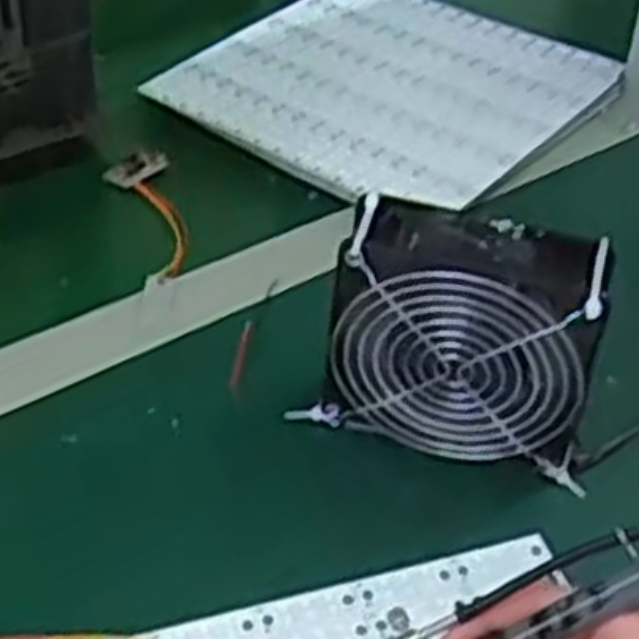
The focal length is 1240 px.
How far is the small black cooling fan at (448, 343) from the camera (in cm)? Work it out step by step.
Opposite edges: (283, 413), (583, 492)
Actual span ≈ 14.4 cm
Span in the image = sqrt((583 - 283)^2 + (492 - 413)^2) = 310 px
Distance from the camera = focal length * actual span / span in the image = 1240 * 14.4 / 310 = 57.6 cm
